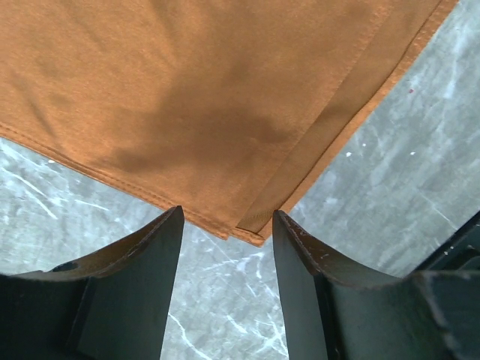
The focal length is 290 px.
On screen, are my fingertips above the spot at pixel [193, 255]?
Yes.
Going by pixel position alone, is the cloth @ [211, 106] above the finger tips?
Yes.
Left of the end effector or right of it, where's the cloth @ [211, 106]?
Left.
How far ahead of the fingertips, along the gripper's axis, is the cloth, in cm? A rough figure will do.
6 cm.
